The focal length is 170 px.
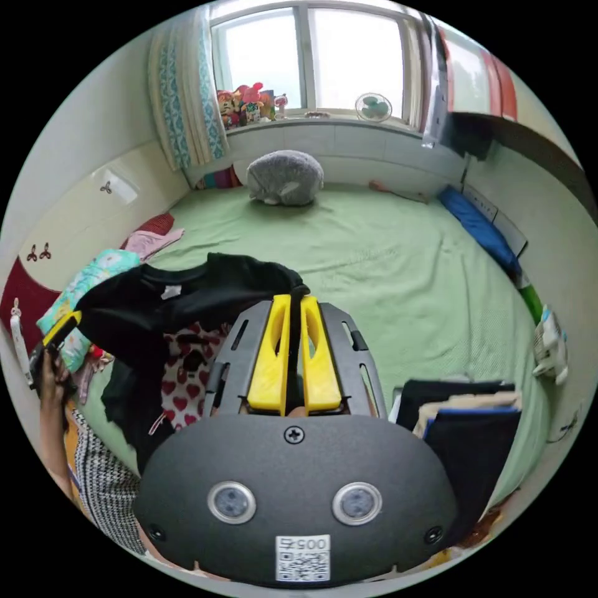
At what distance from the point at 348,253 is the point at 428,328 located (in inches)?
12.76

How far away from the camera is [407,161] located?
72.7 centimetres

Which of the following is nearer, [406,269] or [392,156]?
[406,269]

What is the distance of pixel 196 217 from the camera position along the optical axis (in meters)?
0.805

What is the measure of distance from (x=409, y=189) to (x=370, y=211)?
0.524 metres

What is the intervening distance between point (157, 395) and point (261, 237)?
0.598 m

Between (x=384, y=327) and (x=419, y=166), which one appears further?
(x=419, y=166)

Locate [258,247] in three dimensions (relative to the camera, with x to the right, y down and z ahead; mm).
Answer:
(-148, -191, 584)

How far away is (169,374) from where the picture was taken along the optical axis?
0.312 meters

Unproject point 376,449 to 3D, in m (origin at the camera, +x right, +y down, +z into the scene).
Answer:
(0.023, 0.046, 0.039)

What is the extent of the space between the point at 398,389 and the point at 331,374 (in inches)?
11.69

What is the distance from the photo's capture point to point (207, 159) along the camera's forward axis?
30.73 inches

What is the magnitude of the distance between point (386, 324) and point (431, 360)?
5.25 inches

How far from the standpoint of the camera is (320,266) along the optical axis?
0.504 meters

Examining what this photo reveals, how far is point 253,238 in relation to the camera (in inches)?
24.50

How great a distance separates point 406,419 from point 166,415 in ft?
1.539

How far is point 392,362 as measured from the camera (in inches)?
12.30

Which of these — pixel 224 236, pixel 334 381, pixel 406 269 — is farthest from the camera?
pixel 224 236

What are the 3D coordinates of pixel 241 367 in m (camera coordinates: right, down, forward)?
(-0.026, 0.028, 0.069)

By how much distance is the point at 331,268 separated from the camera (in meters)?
0.495

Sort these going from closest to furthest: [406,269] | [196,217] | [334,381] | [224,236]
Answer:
1. [334,381]
2. [406,269]
3. [224,236]
4. [196,217]

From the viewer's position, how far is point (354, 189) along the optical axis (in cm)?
87.8

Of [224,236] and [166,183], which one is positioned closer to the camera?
[224,236]
